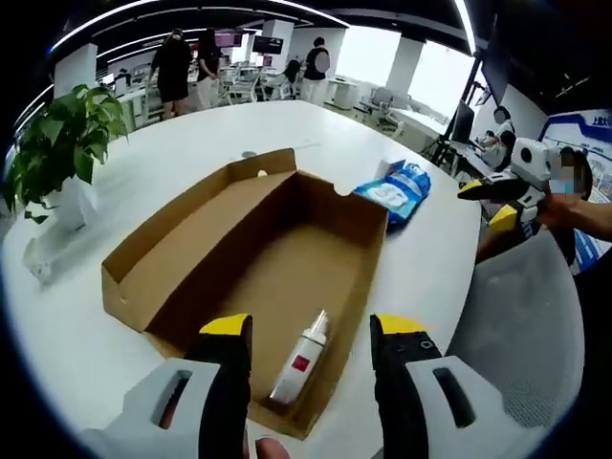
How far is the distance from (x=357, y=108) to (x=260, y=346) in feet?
16.529

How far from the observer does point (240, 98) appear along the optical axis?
244.7 centimetres

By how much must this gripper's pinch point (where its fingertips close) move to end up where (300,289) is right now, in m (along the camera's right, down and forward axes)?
(-0.015, 0.031, 0.136)

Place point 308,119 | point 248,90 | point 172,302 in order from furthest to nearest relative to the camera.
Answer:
point 248,90, point 308,119, point 172,302

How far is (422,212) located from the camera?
456mm

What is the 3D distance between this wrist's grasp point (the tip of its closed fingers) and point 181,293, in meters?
0.122

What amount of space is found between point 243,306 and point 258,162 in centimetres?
23.6

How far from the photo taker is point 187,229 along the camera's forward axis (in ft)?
0.785

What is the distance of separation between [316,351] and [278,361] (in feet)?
0.160

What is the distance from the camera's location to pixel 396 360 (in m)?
0.064

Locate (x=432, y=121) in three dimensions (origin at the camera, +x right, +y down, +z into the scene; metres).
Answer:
(1.798, -1.607, 2.358)

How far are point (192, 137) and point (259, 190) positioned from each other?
0.478 m

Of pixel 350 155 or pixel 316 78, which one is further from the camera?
pixel 316 78

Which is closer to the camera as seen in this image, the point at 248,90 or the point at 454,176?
the point at 454,176

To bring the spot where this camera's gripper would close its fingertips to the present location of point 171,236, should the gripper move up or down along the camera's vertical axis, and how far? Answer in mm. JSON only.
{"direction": "up", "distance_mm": 38}

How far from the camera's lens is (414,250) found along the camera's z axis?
35.9 cm

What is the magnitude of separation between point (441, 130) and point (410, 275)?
2505 mm

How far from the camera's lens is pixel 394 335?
82 mm

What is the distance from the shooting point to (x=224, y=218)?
229 millimetres

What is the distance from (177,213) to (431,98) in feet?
16.970

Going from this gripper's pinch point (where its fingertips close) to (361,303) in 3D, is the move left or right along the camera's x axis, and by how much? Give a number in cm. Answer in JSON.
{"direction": "right", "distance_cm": 4.9}

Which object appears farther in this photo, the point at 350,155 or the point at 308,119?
the point at 308,119

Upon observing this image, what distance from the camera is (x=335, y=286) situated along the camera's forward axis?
273mm

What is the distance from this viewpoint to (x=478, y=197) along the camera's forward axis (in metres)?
0.222

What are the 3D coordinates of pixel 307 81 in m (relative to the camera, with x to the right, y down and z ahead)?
(-0.114, -2.639, 2.949)

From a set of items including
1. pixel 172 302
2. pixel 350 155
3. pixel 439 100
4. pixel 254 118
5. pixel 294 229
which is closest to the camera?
pixel 172 302

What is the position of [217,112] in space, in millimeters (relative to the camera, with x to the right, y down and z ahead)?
(-438, -528, 735)
